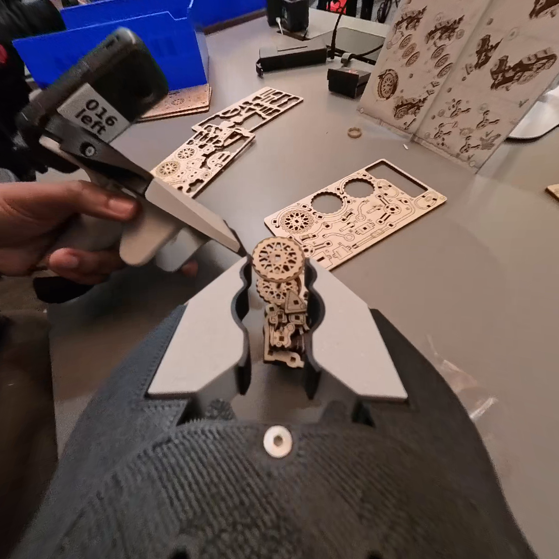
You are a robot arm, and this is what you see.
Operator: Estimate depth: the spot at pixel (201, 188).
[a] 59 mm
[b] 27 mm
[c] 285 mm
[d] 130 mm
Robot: c
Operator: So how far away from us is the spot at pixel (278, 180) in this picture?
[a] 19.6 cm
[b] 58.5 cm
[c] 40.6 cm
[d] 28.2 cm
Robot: d
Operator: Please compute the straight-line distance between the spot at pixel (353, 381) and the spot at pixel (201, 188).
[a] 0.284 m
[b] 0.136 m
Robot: a
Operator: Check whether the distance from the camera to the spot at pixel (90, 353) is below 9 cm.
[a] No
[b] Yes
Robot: a
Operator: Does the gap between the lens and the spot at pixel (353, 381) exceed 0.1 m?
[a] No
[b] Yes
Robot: a
